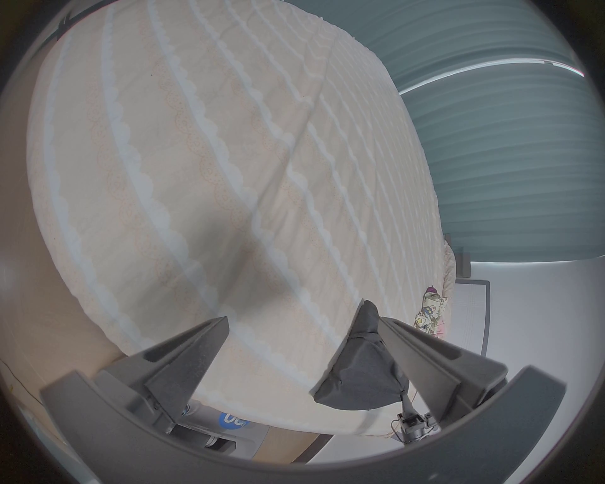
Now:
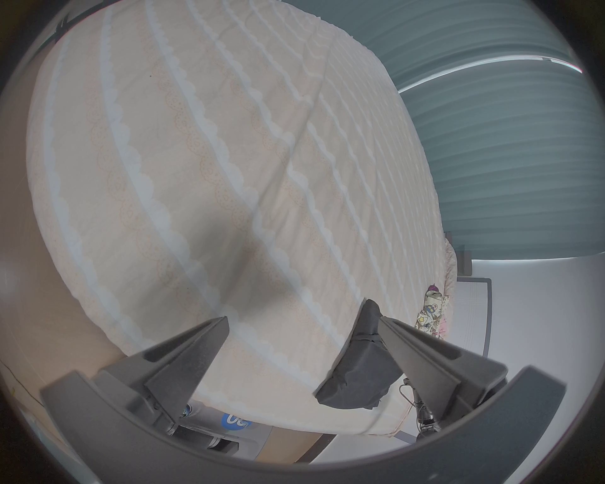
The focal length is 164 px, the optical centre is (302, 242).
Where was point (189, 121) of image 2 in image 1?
[190, 121]
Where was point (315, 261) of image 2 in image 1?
[313, 262]
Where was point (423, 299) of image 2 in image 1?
[421, 301]
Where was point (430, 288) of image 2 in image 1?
[428, 290]
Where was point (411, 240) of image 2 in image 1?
[410, 242]
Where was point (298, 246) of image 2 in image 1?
[297, 247]
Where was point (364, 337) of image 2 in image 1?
[359, 335]
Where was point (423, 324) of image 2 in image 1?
[420, 326]
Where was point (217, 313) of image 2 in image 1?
[215, 312]
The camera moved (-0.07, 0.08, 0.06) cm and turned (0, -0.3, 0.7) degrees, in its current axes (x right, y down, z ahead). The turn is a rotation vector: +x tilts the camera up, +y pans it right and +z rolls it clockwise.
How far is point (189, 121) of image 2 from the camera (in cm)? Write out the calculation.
Same point in image 1: (190, 121)
Lens distortion: too large to triangulate
Depth ≈ 11.3 cm
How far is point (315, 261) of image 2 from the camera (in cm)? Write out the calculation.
Same point in image 1: (313, 262)
Lens distortion: small
Corrected for the turn = (313, 262) rotated by (0, 0.3, -0.7) degrees = (314, 262)
Shift in x = 314 - 315 = -1 px, too small to triangulate
Depth ≈ 20.3 cm
